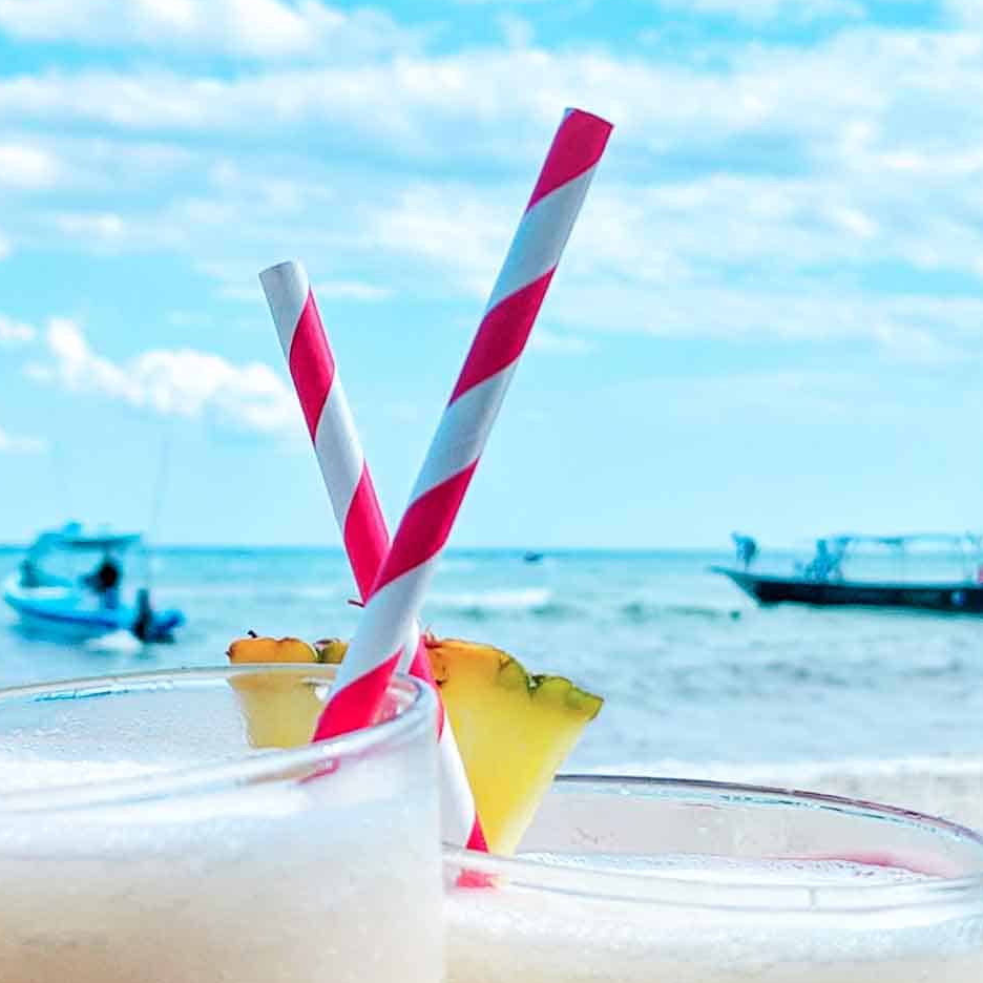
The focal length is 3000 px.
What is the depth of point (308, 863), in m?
0.305
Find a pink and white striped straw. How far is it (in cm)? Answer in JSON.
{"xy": [462, 427], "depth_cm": 33.6}
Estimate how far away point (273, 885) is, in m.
0.302
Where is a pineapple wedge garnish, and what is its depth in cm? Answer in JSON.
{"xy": [475, 706], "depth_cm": 37.6}
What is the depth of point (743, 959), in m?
0.337
